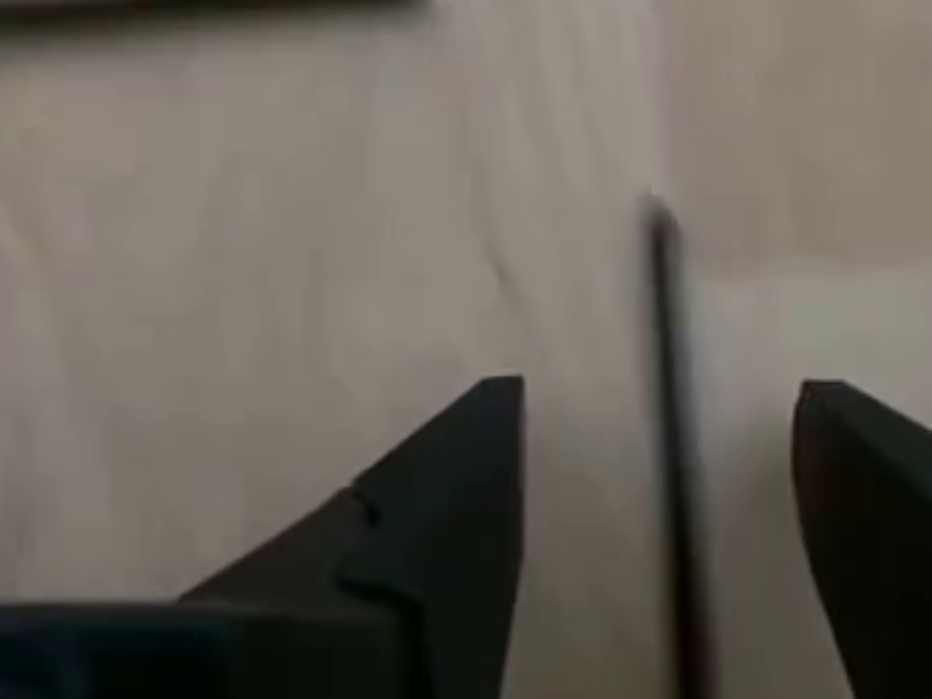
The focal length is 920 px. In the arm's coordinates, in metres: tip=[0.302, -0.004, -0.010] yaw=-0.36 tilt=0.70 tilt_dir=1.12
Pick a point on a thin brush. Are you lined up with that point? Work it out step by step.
Thin brush: pixel (667, 394)
Going straight down, the gripper lands at: (650, 421)
Offset right in the picture ≈ 0.002 m
Offset up in the picture ≈ 0.003 m
Picture right, in the arm's axes = (cos(yaw), sin(yaw)) = (cos(-0.36), sin(-0.36)) = (0.936, -0.352)
Picture up, in the arm's axes = (-sin(yaw), cos(yaw)) = (0.352, 0.936)
Move = offset right × picture right + offset up × picture up = 0.002 × (0.936, -0.352) + 0.003 × (0.352, 0.936) = (0.003, 0.002) m
New position = tip + move = (0.302, -0.004) + (0.003, 0.002) = (0.305, -0.002) m
Length of the move = √(0.003² + 0.002²) = 0.004 m
Lined up (within 0.02 m)? 0.004 < 0.02, so yes
